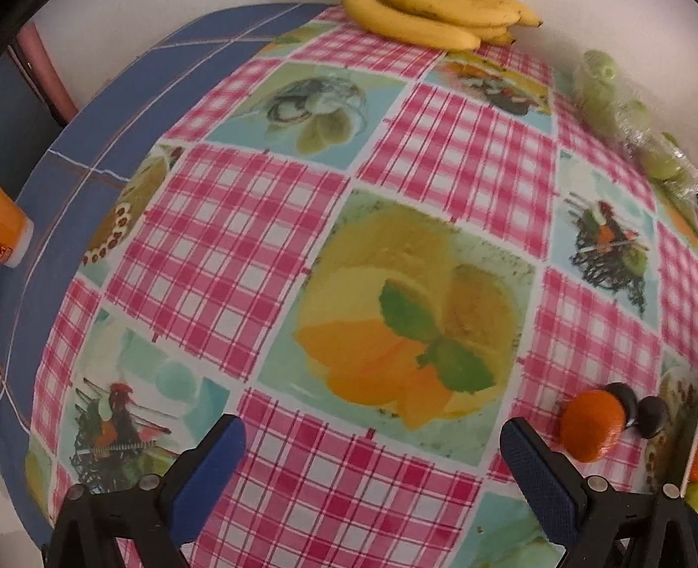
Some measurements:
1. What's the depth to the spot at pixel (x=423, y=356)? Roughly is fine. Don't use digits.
Fourteen centimetres
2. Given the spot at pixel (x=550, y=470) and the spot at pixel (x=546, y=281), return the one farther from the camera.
The spot at pixel (x=546, y=281)
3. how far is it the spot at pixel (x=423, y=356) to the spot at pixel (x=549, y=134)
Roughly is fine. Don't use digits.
Twenty-two centimetres
